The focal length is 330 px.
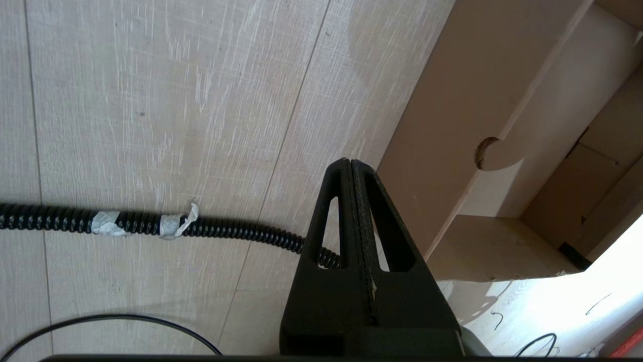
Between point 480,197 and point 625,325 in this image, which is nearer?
point 480,197

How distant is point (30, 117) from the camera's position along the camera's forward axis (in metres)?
0.26

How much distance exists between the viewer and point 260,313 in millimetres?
502

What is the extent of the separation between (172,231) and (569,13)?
0.37 m

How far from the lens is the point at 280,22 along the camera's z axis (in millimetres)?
274

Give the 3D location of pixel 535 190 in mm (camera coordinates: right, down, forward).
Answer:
(342, 16, 527)

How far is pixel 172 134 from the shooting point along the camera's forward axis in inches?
11.91

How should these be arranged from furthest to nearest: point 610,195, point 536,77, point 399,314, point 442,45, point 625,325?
point 625,325 > point 610,195 > point 442,45 > point 536,77 > point 399,314

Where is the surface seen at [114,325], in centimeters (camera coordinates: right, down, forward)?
(-27.2, 18.9, 42.4)

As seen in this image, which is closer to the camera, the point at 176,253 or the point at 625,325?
the point at 176,253

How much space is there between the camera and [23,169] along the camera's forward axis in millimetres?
282

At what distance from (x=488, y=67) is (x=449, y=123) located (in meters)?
0.06

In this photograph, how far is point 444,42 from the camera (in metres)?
0.32

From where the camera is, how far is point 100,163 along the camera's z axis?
299mm

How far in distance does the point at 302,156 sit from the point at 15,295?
346 mm

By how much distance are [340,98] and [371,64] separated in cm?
4.4

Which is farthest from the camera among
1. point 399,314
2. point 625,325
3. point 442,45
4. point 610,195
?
point 625,325

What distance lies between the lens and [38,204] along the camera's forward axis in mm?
303

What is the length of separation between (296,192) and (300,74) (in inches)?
5.42

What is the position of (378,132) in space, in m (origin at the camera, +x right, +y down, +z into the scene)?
(0.063, -0.054, 0.371)

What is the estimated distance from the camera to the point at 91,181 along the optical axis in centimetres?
30.5

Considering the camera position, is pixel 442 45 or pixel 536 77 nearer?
pixel 536 77

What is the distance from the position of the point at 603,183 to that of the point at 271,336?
1.805ft
